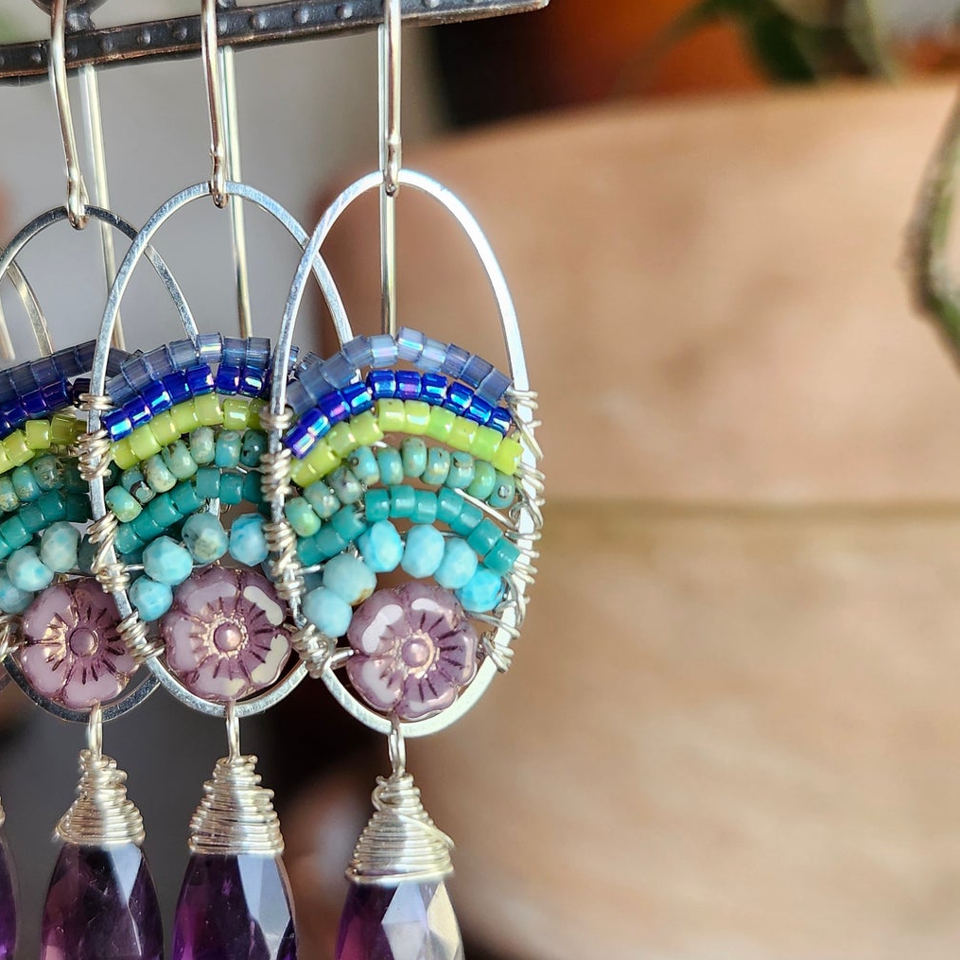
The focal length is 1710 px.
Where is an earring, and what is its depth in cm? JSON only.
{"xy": [432, 630], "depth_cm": 9.0}
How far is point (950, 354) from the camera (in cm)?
10.0
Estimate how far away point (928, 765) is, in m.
0.109
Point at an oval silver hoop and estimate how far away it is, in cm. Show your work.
Position in the image: (527, 461)
Edges: (404, 169), (462, 715)
Size in the image = √((462 − 404)² + (715 − 169)²) = 549 px
True size ≈ 2.9 cm
Distance = focal length × true size ÷ size in the image = 1710 × 2.9 ÷ 549 = 9.0 cm
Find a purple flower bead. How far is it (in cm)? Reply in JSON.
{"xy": [410, 651], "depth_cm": 9.0}
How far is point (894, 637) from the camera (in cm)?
10.6
